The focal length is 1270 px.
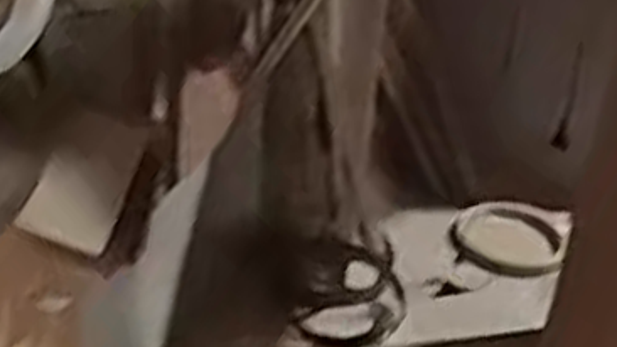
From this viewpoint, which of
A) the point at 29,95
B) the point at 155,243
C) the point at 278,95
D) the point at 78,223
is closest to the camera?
the point at 29,95

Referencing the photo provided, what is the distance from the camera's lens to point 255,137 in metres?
2.204

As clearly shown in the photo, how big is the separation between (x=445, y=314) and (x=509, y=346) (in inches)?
6.12

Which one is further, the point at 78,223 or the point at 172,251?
the point at 172,251

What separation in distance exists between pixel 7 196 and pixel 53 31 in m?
0.210

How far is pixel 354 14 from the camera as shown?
2.297 metres

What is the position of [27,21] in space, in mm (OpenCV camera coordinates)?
(-281, -153, 1271)

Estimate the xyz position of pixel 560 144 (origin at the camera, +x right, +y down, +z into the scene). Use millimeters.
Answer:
(463, -54, 2350)

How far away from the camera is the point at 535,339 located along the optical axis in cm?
246.0

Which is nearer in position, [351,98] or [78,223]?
[78,223]

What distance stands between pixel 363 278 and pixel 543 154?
1.339ft

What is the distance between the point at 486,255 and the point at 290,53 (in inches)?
22.60

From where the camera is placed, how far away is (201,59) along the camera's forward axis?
76.32 inches

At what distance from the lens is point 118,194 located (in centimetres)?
157.2

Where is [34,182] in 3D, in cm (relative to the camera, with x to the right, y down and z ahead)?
(-30.8, 1.0, 143.0)

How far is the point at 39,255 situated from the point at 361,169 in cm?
101.8

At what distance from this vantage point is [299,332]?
223.0cm

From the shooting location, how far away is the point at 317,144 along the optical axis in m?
2.381

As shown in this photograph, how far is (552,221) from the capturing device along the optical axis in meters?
2.467

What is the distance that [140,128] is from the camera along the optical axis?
1.668 meters

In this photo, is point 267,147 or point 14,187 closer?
point 14,187

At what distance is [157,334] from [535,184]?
32.04 inches

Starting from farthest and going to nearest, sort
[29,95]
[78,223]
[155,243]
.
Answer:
[155,243] → [78,223] → [29,95]
